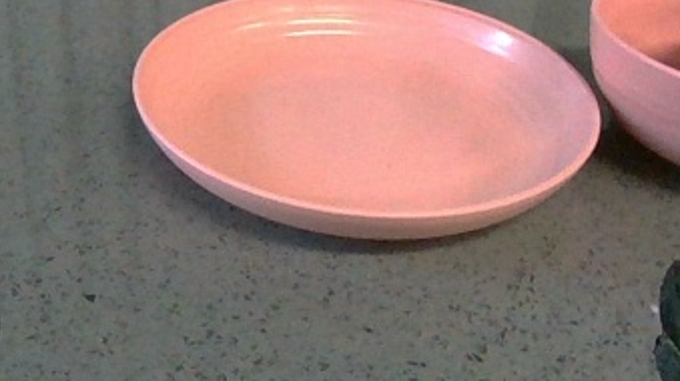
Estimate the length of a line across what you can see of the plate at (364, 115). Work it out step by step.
Physical size ≈ 18.6 cm
Edges: (133, 96), (599, 132)
Size in the image = sqrt((599 - 133)^2 + (132 - 96)^2) = 467 px
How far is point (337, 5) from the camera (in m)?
0.427
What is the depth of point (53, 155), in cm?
34.6
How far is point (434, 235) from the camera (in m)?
0.278
